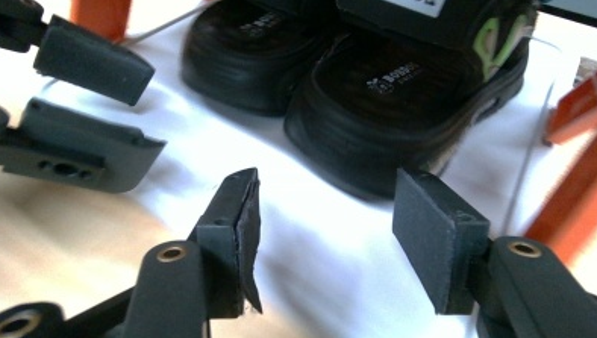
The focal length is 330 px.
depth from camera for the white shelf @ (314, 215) 14 centimeters
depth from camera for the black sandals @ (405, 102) 13 centimeters
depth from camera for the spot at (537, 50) 22 centimeters
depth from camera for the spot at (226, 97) 16 centimeters
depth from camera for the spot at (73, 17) 18 centimeters
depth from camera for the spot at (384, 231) 13 centimeters
